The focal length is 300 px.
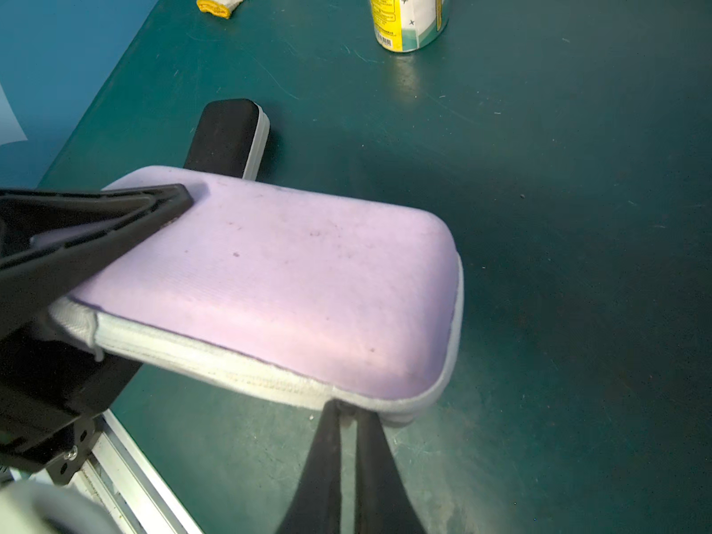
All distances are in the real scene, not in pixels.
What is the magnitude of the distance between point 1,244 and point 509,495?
30.4 cm

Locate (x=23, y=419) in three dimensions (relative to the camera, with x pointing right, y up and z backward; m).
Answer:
(-0.122, -0.052, -0.106)

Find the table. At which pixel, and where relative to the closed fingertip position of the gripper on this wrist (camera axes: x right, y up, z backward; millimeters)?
[563,232], offset (173, 73, -156)

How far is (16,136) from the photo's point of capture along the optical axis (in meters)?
0.440

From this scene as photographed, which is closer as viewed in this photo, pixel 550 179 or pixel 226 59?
pixel 550 179

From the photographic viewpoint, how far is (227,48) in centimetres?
40.5

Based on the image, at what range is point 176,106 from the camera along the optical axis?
1.325 feet

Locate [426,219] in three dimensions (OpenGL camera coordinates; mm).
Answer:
(27, 17, -115)

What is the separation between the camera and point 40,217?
0.353 ft

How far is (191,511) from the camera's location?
0.901ft

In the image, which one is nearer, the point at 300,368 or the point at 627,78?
the point at 300,368

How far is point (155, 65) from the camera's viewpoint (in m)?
0.437

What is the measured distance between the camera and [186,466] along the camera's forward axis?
0.936 ft

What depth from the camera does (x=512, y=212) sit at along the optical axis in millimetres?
266

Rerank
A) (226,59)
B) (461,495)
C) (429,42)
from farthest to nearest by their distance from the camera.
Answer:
(226,59)
(429,42)
(461,495)

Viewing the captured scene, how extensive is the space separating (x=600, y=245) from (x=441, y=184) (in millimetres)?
132

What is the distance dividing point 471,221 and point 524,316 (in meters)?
0.084

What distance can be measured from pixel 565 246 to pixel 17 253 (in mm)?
324
